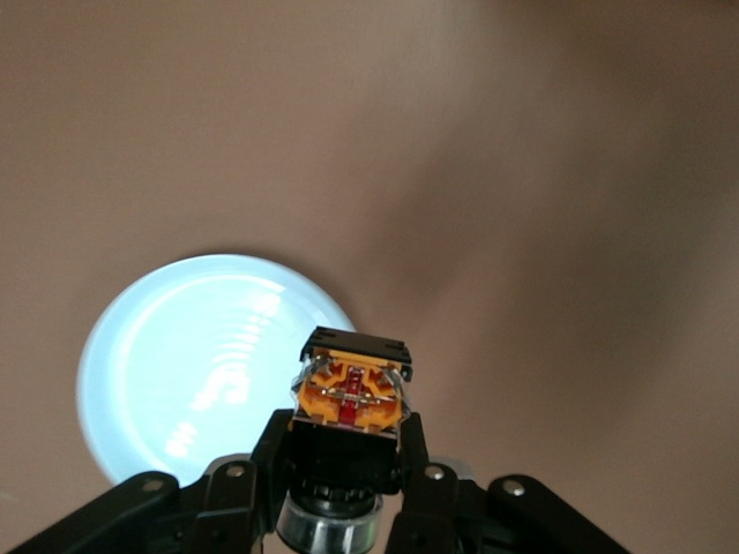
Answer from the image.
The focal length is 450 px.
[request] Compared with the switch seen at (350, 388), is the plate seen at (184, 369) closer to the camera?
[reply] No
